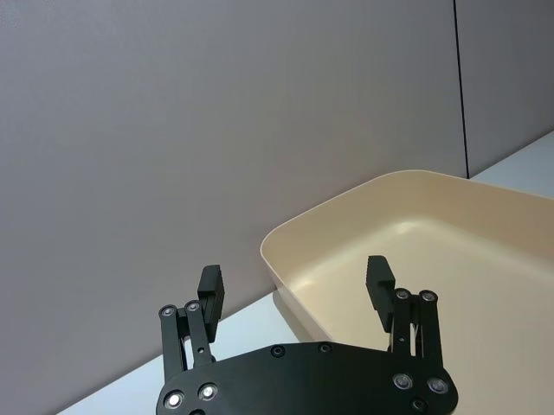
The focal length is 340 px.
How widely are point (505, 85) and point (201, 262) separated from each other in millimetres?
544

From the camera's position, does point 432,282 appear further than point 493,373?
Yes

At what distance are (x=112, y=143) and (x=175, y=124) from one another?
0.059 meters

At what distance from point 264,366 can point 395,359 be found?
0.045 m

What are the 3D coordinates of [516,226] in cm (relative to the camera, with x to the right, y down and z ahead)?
(25.0, 1.8, 35.1)

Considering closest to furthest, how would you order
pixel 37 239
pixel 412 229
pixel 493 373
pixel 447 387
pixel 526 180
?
pixel 447 387, pixel 493 373, pixel 37 239, pixel 412 229, pixel 526 180

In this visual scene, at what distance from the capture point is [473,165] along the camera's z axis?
1.844 feet

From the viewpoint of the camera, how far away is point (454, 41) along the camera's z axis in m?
0.461

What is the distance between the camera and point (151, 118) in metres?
0.316

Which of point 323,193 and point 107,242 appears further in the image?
point 323,193

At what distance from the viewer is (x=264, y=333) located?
37.3 centimetres

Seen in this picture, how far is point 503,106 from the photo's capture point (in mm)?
556

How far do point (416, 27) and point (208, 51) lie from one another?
27.2 centimetres

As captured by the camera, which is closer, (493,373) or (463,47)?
(493,373)

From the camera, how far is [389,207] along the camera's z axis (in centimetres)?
47.0

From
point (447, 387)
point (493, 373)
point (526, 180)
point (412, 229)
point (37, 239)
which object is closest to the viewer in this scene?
point (447, 387)

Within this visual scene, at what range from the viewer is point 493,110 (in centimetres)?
54.7

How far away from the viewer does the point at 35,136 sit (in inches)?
11.01

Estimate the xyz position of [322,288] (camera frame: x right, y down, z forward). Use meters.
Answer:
(0.053, 0.091, 0.393)

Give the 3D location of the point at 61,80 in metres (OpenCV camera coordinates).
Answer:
(-0.177, -0.106, 0.278)

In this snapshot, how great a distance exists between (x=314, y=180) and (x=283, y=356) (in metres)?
0.318

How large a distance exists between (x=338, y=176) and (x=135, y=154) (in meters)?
0.244

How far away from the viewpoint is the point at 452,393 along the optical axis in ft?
0.340
